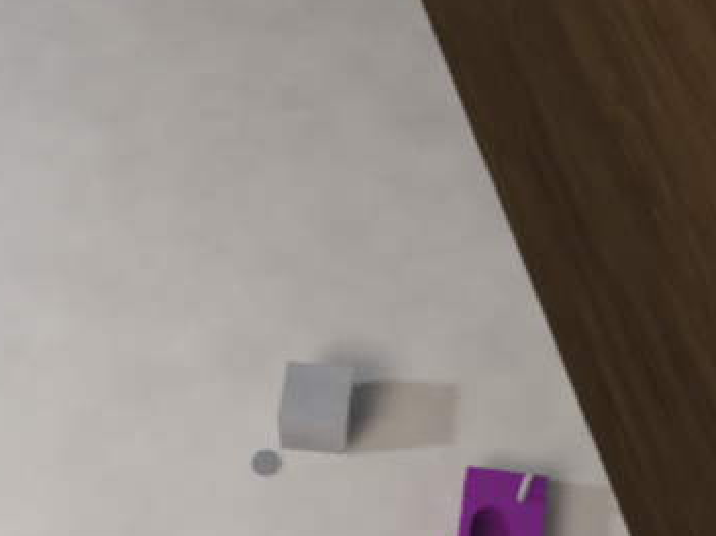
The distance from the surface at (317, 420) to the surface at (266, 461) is 0.063 m.
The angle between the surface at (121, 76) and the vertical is 90°.
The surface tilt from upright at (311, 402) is 90°.
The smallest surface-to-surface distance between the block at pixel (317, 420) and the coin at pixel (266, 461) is 0.006 m.
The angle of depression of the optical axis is 55°.
